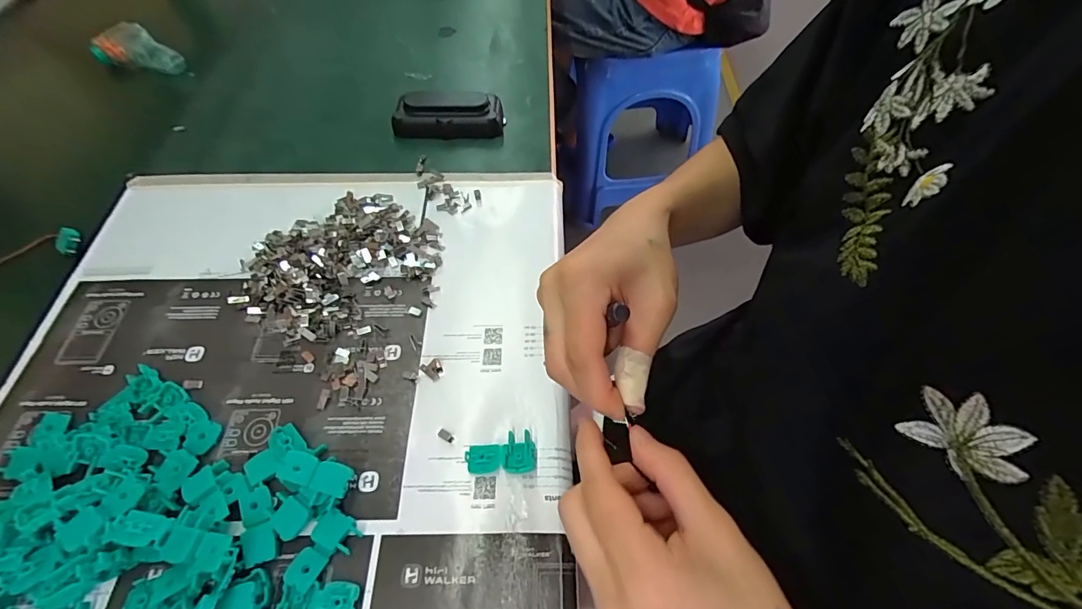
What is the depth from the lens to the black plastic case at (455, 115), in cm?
47.2
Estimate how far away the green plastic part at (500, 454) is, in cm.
30.1
